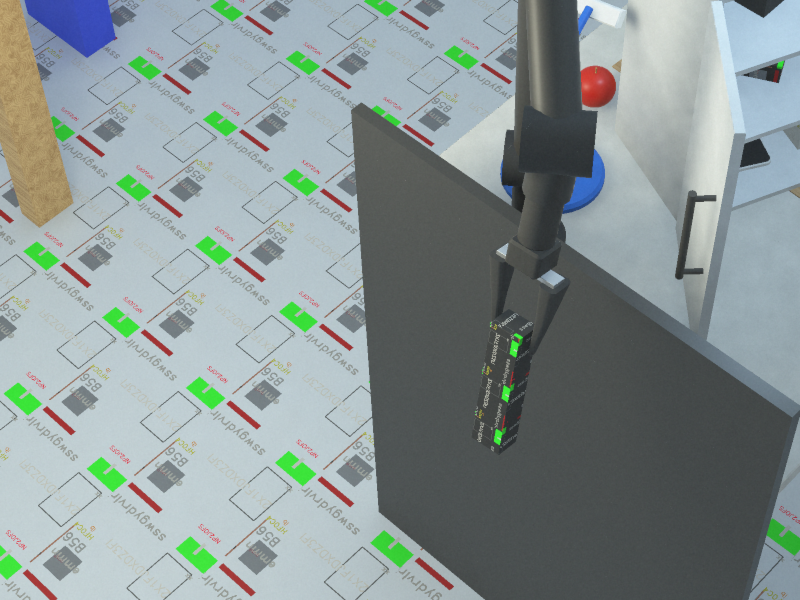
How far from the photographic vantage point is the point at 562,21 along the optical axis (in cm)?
195.4

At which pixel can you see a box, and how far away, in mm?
(503,382), 2194 mm

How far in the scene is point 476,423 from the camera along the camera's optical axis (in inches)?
89.10

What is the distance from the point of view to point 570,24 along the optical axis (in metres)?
1.959

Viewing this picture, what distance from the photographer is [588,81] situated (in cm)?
263.8

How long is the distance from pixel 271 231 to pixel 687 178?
1416 mm

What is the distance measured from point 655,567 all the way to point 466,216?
2.029ft

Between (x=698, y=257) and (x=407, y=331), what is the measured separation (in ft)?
1.761

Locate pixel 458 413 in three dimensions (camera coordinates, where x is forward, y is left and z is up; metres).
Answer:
(2.739, -0.091, -0.176)

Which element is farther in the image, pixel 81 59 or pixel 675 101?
pixel 81 59

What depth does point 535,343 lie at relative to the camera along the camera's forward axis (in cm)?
214.3

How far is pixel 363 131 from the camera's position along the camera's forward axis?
94.78 inches

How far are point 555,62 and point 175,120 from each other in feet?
6.613

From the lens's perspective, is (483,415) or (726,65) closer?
(726,65)

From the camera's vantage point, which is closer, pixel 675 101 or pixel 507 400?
pixel 507 400

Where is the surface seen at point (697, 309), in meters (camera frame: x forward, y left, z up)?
(2.350, -0.395, -0.013)

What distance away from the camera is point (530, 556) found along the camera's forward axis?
2874mm

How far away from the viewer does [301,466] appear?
331.1 centimetres
